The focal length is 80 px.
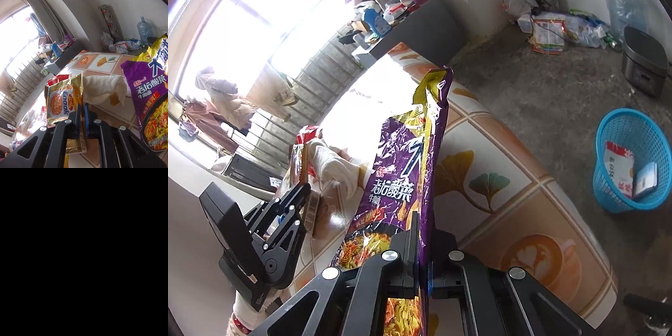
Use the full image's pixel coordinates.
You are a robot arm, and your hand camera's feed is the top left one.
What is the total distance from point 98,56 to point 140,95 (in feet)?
0.73

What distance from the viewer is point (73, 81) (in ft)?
0.49

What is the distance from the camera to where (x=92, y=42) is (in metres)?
1.15

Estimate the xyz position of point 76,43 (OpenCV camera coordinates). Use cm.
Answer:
(-9.9, -59.6, 106.4)

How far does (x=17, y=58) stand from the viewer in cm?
142.5

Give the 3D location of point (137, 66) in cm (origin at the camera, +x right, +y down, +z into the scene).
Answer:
(13.1, -4.4, 15.8)

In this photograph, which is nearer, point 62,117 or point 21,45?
point 62,117

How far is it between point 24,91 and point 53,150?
90.48 inches

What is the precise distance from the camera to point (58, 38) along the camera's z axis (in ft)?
3.75

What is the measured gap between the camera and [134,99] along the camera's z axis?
13.3 centimetres

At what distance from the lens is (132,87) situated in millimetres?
149

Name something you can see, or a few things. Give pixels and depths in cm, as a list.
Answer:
- gold Enaak wrapper (63,102): 14.3 cm

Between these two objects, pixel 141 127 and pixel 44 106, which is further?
pixel 44 106

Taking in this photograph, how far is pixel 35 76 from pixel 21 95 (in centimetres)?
66.8

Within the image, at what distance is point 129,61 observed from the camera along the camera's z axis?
17.8 cm

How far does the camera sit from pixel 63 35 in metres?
1.16

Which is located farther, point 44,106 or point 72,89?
point 44,106

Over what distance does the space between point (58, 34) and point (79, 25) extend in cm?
40.5
